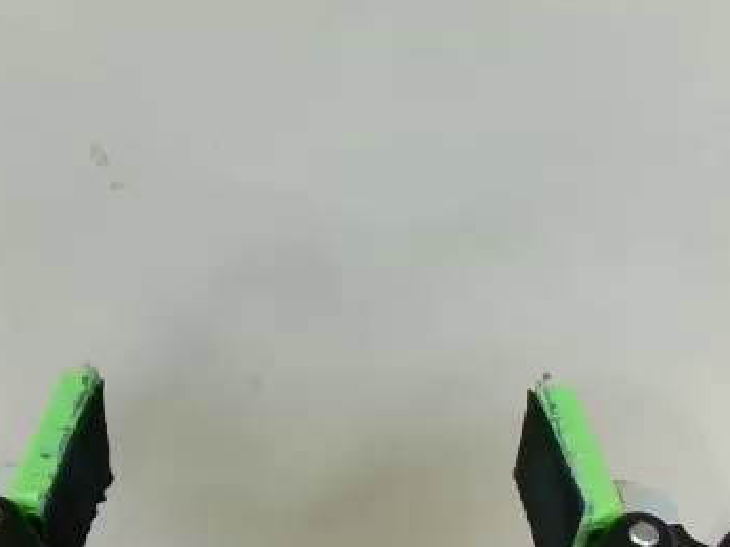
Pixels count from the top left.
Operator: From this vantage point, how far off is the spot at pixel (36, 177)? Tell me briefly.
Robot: Measured from the camera, the spot at pixel (36, 177) is 24cm away.
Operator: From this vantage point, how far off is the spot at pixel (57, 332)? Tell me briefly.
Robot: Measured from the camera, the spot at pixel (57, 332) is 24cm away.
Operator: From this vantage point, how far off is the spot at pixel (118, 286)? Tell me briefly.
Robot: Measured from the camera, the spot at pixel (118, 286) is 24cm away.
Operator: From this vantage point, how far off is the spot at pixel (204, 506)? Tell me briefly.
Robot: Measured from the camera, the spot at pixel (204, 506) is 24cm away.
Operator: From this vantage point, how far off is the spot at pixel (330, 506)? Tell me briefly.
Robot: Measured from the camera, the spot at pixel (330, 506) is 24cm away.
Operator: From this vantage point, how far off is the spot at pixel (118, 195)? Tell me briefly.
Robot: Measured from the camera, the spot at pixel (118, 195) is 24cm away.
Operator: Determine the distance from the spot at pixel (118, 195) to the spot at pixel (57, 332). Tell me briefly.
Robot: The distance separating the spot at pixel (118, 195) and the spot at pixel (57, 332) is roughly 5cm.
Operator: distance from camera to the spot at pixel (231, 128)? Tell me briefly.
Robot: The estimated depth of the spot at pixel (231, 128) from the camera is 24cm.
